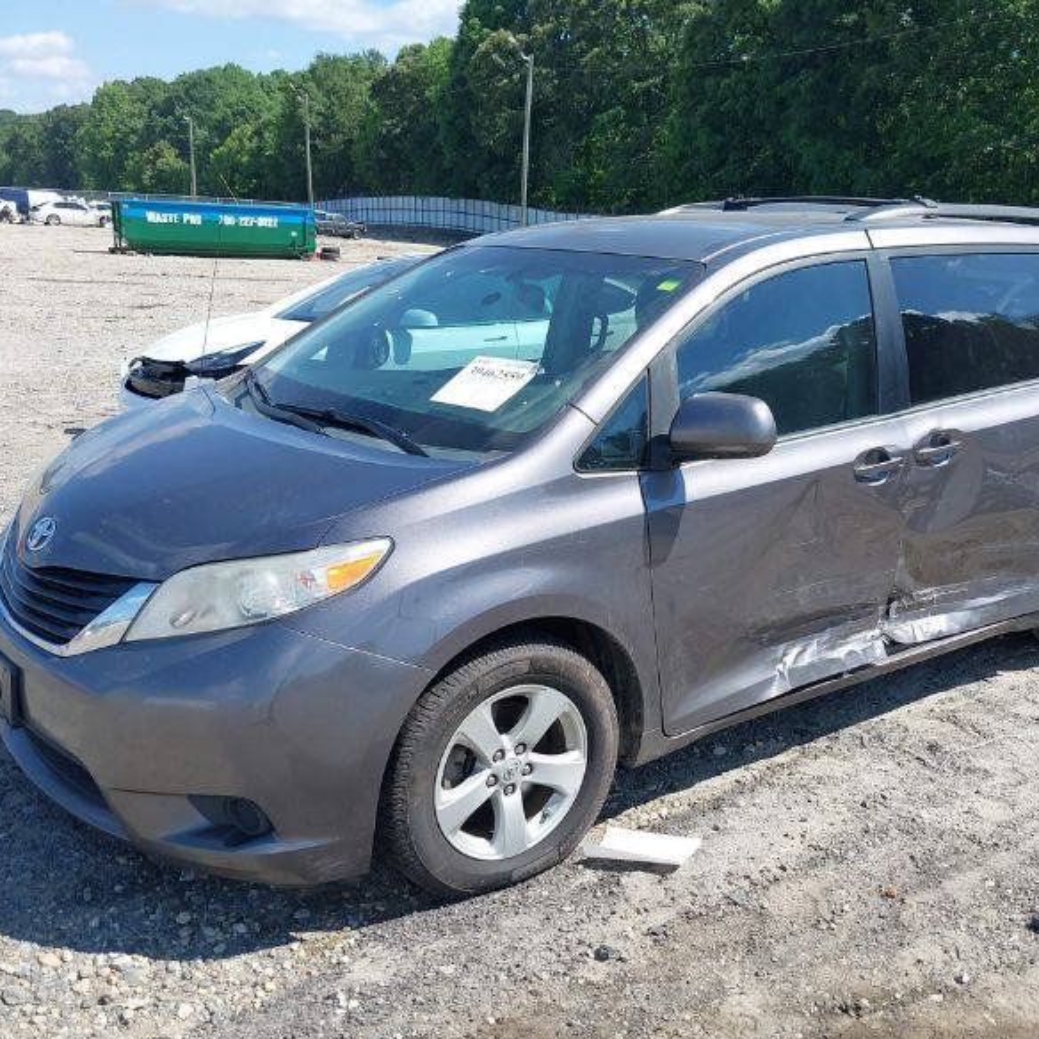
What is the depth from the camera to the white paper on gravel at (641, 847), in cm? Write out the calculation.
Edge pixels: (585, 841), (694, 854)
Actual size parallel to the image plane ~ 34.0 cm
Apparent size = sqrt((694 - 585)**2 + (854 - 841)**2) = 110 px
Focal length ~ 1250 px
Depth = focal length * actual size / apparent size = 1250 * 34.0 / 110 = 386.4 cm
